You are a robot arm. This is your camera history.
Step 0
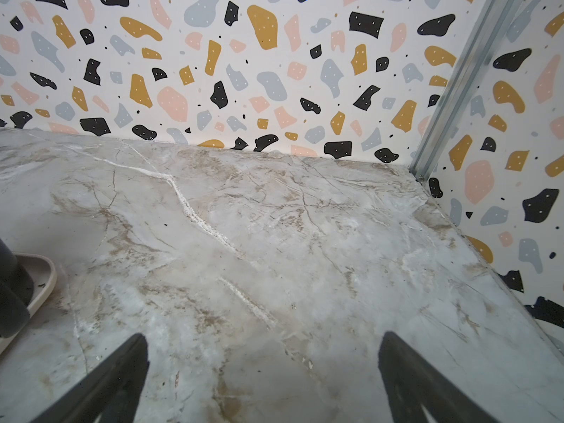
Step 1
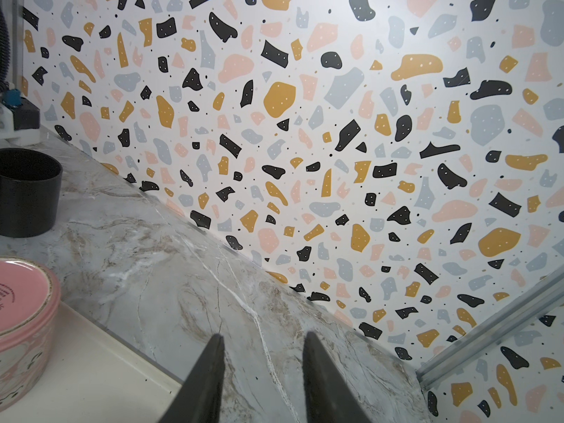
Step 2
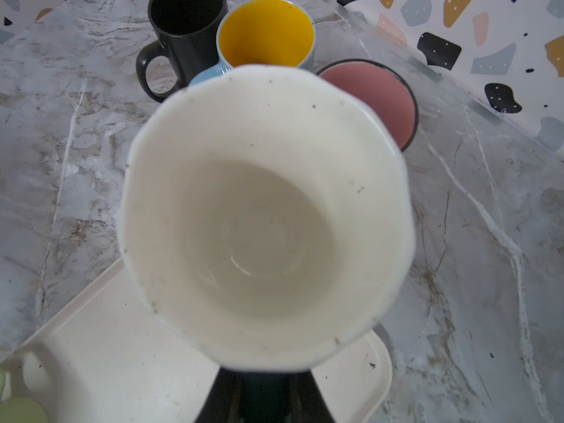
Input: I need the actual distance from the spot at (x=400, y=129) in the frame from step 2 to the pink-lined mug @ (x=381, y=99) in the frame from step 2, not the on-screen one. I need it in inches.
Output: 1.3
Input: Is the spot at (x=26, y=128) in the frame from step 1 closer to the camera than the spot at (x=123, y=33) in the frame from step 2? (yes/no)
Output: yes
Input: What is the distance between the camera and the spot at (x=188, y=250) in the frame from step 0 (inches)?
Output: 9.9
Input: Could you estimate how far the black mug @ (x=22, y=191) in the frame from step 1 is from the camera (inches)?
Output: 11.4
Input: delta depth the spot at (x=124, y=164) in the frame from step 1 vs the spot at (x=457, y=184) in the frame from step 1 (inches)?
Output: 3.3
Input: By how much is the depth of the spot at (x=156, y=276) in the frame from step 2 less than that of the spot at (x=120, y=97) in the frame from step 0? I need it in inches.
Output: 14.4
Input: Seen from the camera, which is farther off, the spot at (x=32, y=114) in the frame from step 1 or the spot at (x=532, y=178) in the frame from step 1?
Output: spot at (x=532, y=178) in the frame from step 1
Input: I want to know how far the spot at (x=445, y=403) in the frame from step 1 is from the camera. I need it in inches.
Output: 22.6
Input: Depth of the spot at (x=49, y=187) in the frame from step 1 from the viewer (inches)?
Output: 12.5
